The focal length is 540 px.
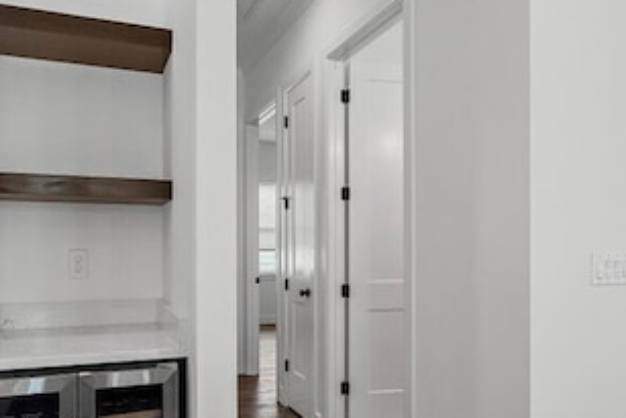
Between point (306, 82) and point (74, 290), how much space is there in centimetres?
246

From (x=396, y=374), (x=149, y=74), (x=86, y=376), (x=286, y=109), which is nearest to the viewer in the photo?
(x=86, y=376)

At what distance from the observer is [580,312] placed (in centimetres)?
203

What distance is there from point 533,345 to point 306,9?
304 centimetres

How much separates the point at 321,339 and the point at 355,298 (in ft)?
1.22

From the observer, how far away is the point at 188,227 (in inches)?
65.8

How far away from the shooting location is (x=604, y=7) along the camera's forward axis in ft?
7.21

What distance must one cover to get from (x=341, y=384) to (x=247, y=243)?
219 cm

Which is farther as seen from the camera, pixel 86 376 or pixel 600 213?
pixel 600 213

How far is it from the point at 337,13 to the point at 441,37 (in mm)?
1250

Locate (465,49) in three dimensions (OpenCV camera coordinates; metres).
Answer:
(0.61, -0.63, 2.35)

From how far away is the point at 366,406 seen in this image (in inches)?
139

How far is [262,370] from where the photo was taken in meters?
5.78

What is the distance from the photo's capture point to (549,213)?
6.55 ft

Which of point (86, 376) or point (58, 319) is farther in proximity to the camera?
point (58, 319)

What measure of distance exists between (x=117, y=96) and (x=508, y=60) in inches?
61.4

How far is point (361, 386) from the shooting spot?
356 centimetres

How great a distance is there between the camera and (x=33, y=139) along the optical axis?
2.16 metres

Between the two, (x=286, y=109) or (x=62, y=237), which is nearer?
(x=62, y=237)

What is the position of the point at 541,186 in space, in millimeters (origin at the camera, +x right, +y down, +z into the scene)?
(798, -62, 1989)

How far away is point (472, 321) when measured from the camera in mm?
2196

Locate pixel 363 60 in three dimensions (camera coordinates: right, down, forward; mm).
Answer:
(318, -955, 3756)

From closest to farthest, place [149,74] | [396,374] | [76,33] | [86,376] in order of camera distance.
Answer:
[86,376]
[76,33]
[149,74]
[396,374]
